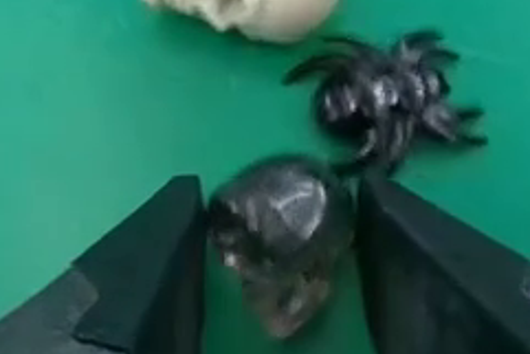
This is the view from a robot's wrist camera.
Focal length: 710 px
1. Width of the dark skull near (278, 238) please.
0.020 m
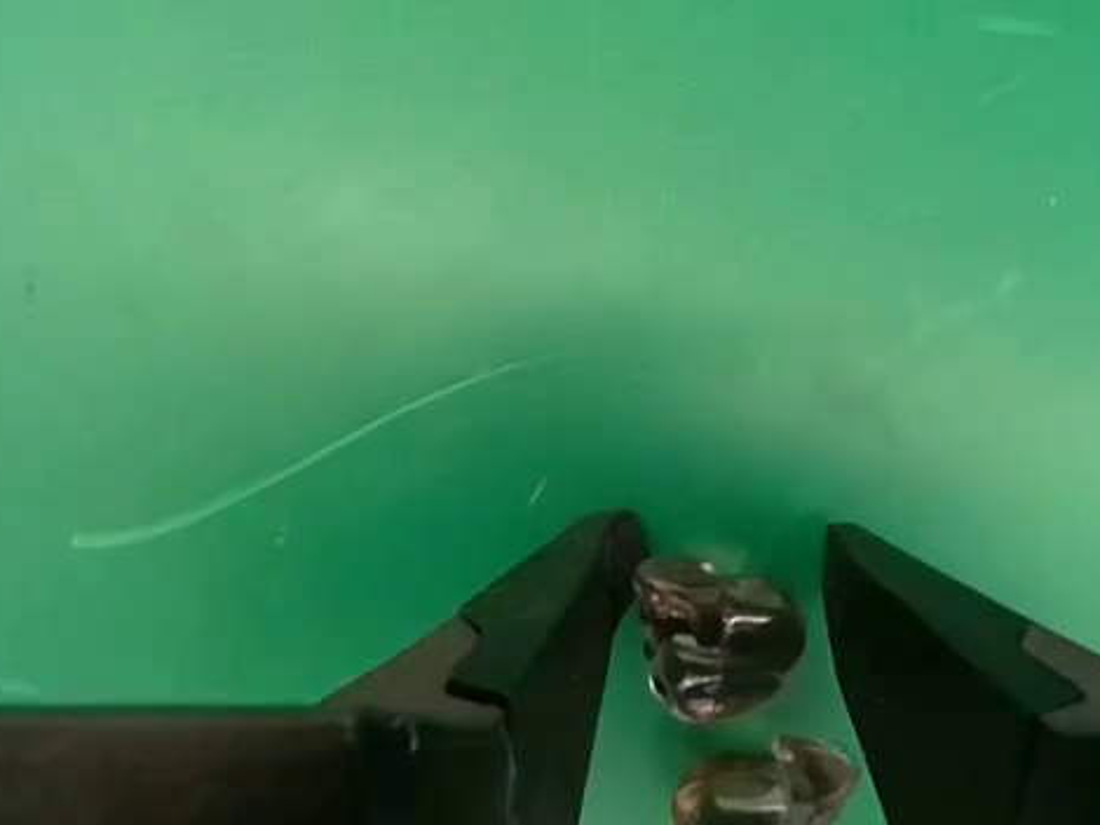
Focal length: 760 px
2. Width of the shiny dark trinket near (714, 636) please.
0.020 m
